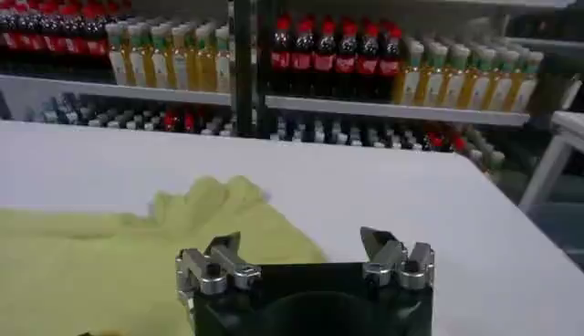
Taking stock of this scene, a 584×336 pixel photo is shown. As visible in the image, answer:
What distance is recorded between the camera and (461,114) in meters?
0.999

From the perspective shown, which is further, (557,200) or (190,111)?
(557,200)

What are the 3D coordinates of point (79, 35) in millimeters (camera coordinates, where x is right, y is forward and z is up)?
(-717, 993, 460)

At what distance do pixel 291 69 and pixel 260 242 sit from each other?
2.621 ft

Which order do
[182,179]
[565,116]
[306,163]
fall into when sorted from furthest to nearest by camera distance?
[565,116] > [306,163] > [182,179]

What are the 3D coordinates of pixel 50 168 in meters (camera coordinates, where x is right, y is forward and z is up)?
(-0.359, 0.438, 0.008)

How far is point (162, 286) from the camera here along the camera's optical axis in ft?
0.904

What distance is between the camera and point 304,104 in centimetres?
102.7

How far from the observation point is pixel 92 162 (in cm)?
46.1

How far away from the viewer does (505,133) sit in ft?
3.723

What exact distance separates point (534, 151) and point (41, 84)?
169.4 centimetres

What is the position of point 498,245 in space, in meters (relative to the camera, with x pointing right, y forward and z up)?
(0.244, 0.359, -0.085)

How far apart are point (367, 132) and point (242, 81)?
53.6 cm

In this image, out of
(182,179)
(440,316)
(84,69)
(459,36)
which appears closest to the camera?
(440,316)

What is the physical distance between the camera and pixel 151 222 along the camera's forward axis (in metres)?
0.351

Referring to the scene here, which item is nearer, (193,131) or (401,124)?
(193,131)

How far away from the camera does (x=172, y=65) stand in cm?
102.4

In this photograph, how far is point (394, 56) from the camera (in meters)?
0.967

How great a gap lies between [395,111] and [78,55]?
1.092 meters

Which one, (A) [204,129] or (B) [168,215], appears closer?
(B) [168,215]

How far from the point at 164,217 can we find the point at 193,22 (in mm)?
968

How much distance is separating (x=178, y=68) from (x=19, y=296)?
2.972 ft

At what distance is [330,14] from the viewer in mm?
1167
